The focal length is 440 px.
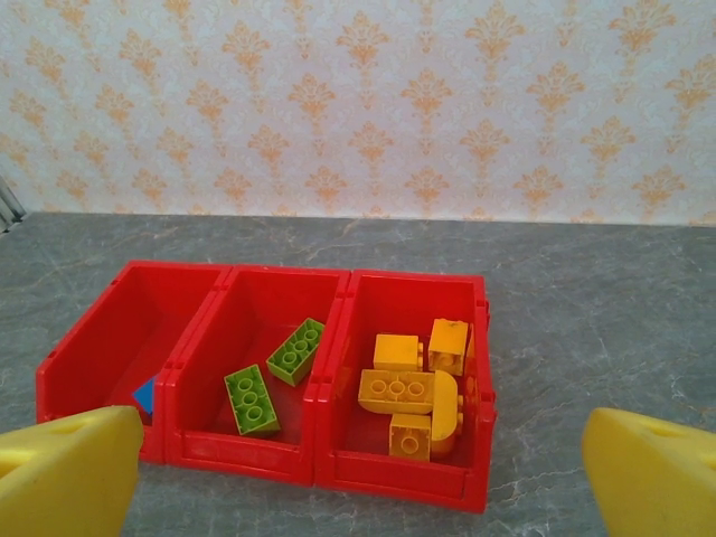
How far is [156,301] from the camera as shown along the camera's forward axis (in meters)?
0.477

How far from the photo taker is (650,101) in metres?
0.479

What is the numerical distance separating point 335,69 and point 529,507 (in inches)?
18.95

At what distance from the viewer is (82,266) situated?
1.947 feet

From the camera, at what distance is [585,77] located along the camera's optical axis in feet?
1.559

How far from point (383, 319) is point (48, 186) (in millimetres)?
641

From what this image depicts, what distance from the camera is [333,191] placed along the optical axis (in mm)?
626

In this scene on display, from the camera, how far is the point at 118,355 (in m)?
0.434

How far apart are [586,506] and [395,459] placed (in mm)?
144

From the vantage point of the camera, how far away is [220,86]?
0.555 metres

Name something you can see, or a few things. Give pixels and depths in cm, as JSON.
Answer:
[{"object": "red containers", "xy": [392, 478], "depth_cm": 30.3}]

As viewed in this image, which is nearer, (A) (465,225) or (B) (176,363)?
(B) (176,363)

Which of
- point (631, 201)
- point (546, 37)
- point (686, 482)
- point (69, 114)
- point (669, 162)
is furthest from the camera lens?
point (69, 114)

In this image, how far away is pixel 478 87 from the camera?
0.502 m

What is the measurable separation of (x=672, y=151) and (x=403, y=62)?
333 millimetres

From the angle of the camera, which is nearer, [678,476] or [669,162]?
[678,476]

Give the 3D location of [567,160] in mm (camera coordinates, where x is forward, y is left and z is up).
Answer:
(537, -254, 129)

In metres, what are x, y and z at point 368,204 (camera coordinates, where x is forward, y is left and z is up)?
(0.628, -0.009, 0.087)
